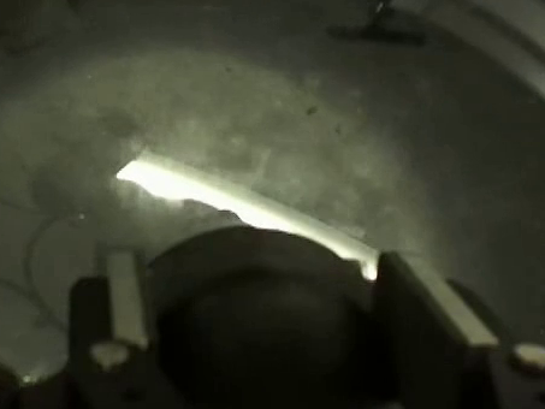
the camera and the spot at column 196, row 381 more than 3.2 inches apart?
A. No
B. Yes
B
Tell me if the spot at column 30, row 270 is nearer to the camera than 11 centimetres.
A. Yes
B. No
B
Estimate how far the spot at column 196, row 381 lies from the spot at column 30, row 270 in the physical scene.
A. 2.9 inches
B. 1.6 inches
A
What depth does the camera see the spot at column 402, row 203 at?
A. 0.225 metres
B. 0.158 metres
A
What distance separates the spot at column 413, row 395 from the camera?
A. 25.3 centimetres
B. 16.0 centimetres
B
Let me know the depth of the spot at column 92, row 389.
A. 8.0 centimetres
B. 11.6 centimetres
B
